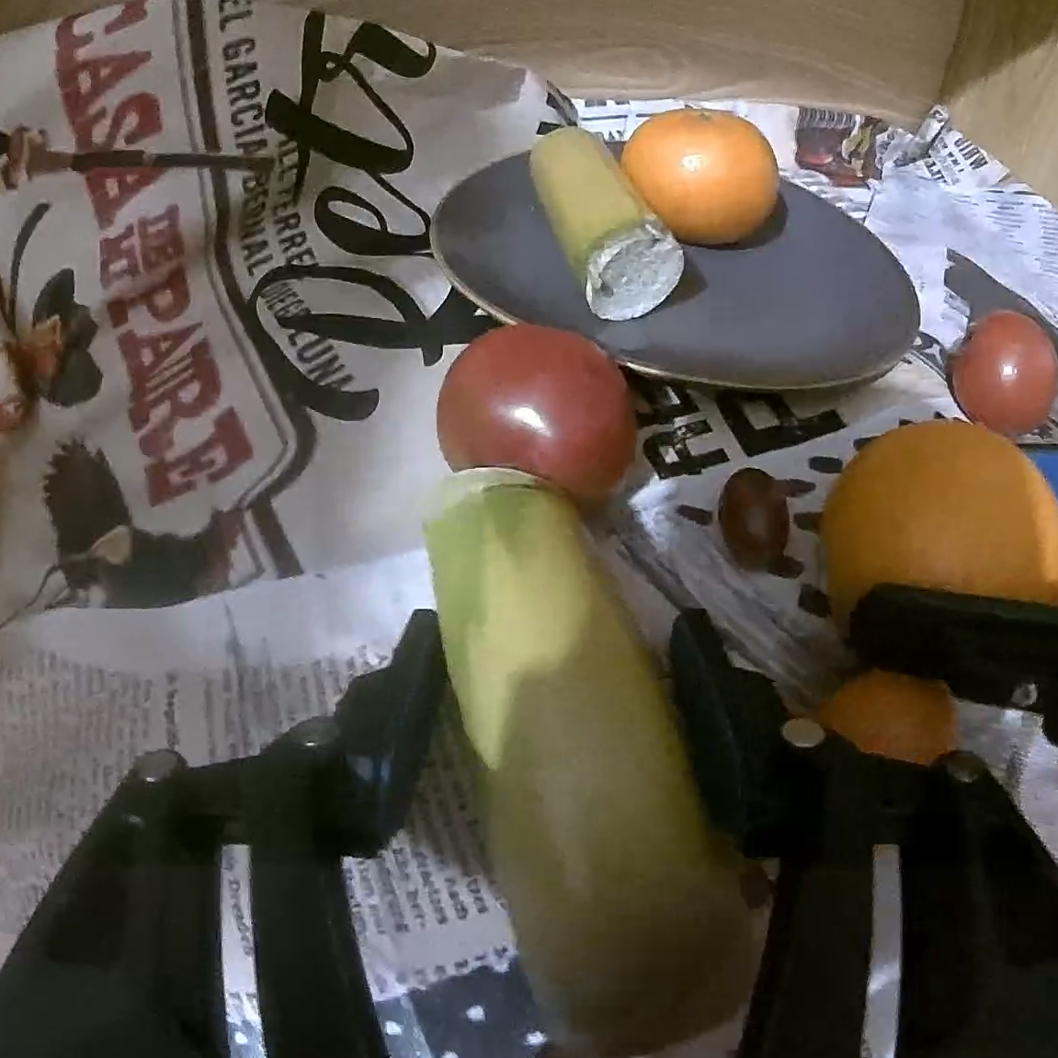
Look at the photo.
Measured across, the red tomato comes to 45 millimeters.
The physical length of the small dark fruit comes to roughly 26 millimeters.
